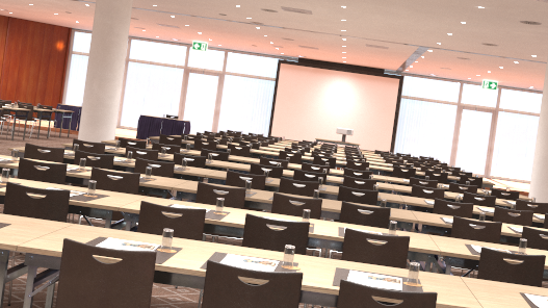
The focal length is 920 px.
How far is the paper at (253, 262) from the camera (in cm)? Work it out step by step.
Endpoints: (222, 259), (277, 267)
Real span ≈ 28.9 cm
Apparent span = √((277 − 222)² + (267 − 259)²) = 56 px
Depth = focal length × real span / apparent span = 920 × 28.9 / 56 = 474.8 cm
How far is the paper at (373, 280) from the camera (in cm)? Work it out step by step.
Endpoints: (347, 276), (402, 285)
Real span ≈ 29.3 cm
Apparent span = √((402 − 347)² + (285 − 276)²) = 56 px
Depth = focal length × real span / apparent span = 920 × 29.3 / 56 = 481.4 cm
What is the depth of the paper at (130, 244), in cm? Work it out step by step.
Endpoints: (98, 242), (157, 247)
Real span ≈ 30.7 cm
Apparent span = √((157 − 98)² + (247 − 242)²) = 59 px
Depth = focal length × real span / apparent span = 920 × 30.7 / 59 = 478.7 cm
